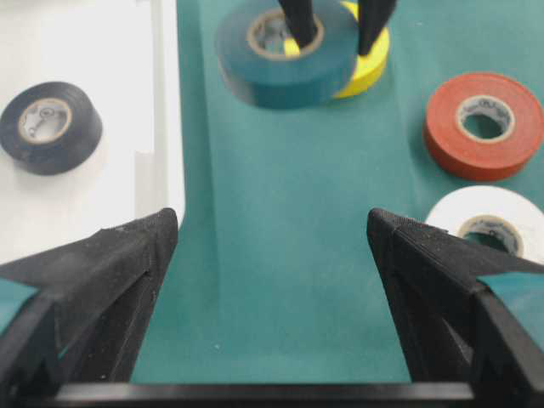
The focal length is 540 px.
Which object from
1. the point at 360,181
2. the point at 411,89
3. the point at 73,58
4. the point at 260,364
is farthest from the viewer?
the point at 73,58

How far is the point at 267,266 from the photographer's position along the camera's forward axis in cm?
33.6

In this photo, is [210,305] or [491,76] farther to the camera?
[491,76]

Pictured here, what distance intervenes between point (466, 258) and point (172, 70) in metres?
0.285

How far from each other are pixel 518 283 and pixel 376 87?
0.308 metres

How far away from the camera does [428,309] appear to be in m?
0.135

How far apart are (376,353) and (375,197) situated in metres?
0.099

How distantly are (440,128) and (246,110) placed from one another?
0.135m

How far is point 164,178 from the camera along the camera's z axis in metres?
0.337

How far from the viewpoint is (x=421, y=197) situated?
34.7 cm

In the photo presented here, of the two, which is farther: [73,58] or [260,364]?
[73,58]

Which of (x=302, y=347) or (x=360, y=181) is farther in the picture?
(x=360, y=181)

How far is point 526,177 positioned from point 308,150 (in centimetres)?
14.2

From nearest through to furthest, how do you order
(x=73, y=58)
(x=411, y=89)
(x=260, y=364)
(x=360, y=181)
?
(x=260, y=364) < (x=360, y=181) < (x=411, y=89) < (x=73, y=58)

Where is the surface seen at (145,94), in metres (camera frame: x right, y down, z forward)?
(-0.088, -0.078, 0.402)

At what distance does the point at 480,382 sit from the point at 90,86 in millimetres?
377

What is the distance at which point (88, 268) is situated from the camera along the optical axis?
0.108 metres

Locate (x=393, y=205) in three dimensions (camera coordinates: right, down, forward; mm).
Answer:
(83, 3, 347)

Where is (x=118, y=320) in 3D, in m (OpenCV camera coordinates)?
(-0.036, 0.030, 0.133)

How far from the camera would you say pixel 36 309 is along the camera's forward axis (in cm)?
9.0

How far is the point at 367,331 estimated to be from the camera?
313mm

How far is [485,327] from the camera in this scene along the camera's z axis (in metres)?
0.092

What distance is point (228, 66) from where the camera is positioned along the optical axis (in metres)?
0.235
